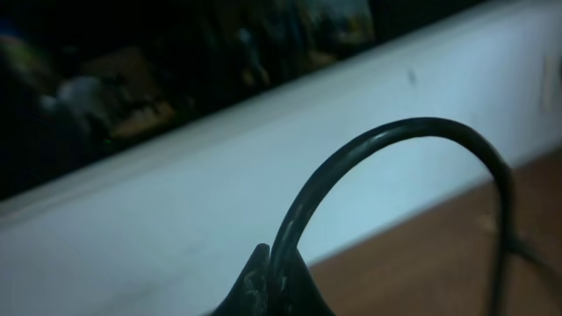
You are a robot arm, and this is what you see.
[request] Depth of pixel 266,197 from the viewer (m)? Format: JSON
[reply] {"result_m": 0.573}
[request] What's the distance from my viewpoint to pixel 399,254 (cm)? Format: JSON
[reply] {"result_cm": 62.2}
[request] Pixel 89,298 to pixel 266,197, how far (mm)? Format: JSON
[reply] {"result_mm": 392}
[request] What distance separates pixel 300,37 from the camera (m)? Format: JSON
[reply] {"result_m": 0.519}
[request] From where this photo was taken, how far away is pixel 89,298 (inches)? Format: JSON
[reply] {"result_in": 21.4}
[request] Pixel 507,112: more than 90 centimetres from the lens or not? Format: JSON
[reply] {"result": false}
